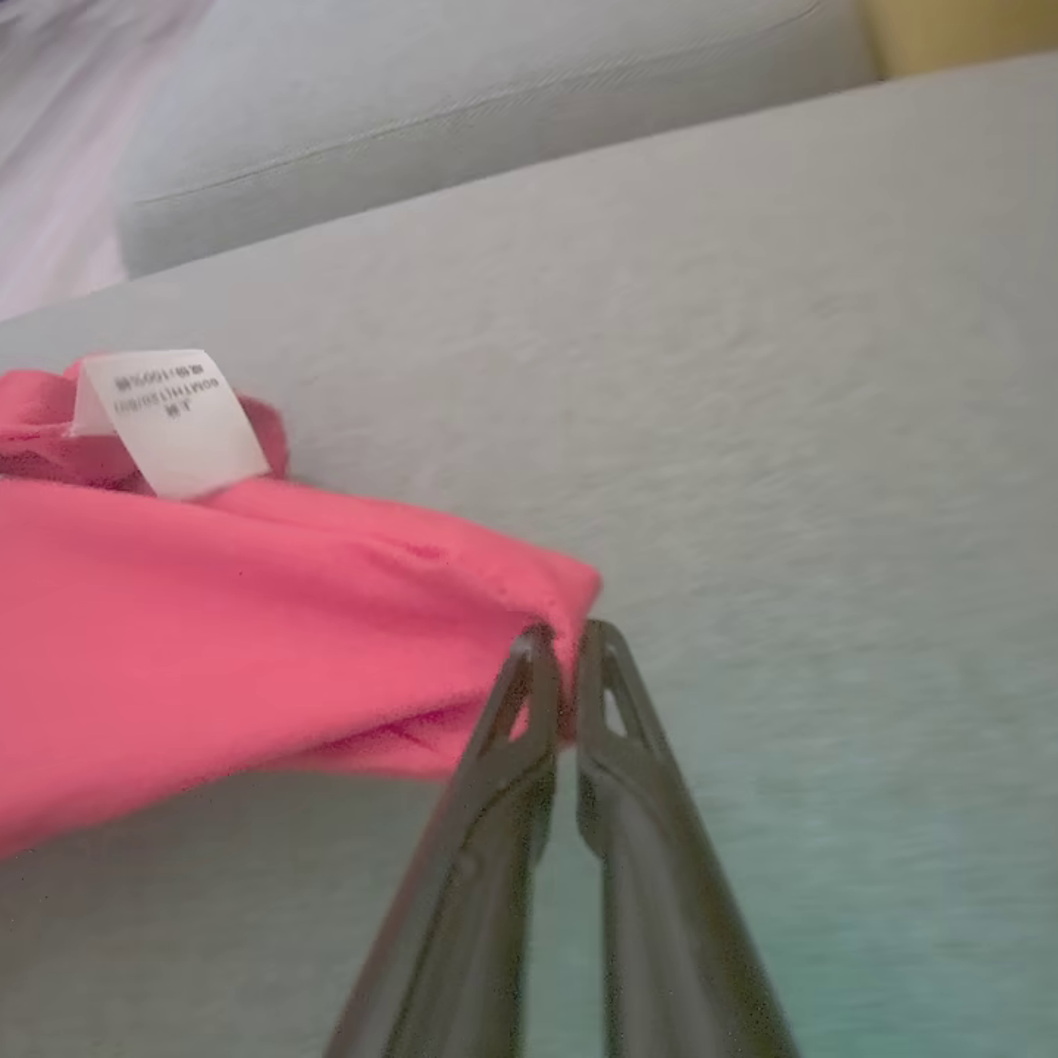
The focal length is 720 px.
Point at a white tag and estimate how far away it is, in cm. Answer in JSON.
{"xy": [155, 398], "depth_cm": 18.5}
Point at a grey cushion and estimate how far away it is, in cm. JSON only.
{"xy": [972, 365], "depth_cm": 19.6}
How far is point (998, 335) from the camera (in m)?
0.200
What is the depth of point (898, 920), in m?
0.133
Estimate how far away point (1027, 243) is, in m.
0.219
